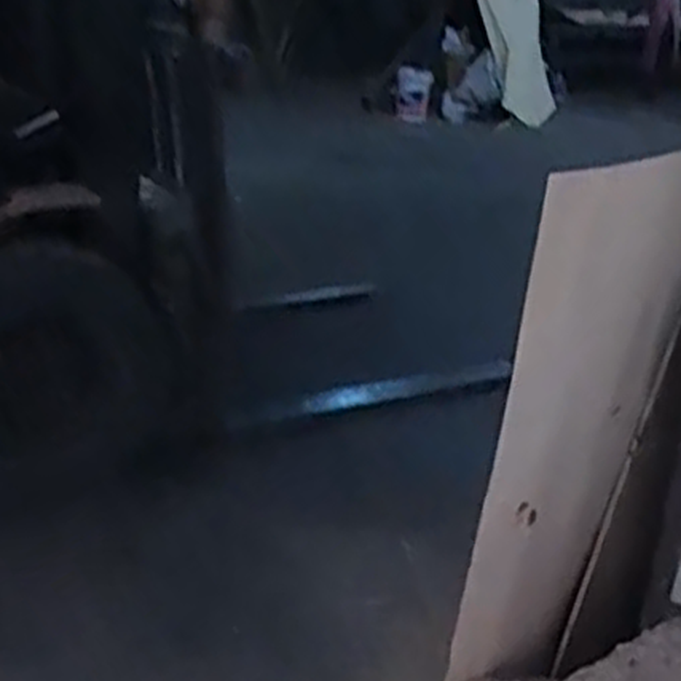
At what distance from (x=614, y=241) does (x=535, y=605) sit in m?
0.611

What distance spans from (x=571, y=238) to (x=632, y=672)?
1.507 ft

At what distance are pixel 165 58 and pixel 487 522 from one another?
1554mm

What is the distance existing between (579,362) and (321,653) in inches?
44.32

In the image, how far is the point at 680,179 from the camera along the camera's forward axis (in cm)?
113.0

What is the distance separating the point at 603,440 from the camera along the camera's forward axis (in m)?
1.344

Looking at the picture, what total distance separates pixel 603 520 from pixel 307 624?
921 mm

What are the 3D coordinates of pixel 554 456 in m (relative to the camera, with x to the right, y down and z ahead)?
(0.276, 0.150, 1.297)

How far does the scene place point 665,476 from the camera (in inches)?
54.23

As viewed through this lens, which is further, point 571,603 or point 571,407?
point 571,603

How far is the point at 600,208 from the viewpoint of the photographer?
1.077 meters

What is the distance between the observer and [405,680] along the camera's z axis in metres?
1.969

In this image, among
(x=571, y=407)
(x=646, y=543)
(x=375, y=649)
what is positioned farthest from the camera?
(x=375, y=649)

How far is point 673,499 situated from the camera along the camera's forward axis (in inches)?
53.42

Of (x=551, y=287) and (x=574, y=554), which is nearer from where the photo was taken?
(x=551, y=287)

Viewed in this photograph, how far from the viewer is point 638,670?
927 mm

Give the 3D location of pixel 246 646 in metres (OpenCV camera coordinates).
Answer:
(-0.200, 0.651, 2.151)

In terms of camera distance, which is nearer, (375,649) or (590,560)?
(590,560)

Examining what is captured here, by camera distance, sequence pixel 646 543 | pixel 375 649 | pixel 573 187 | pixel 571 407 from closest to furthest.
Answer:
pixel 573 187, pixel 571 407, pixel 646 543, pixel 375 649

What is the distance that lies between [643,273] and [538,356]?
0.525 feet

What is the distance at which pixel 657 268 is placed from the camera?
3.954ft

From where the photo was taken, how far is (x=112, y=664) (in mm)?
2054

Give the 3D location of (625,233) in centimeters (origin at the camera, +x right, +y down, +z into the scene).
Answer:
(31.7, -11.9, 112.5)
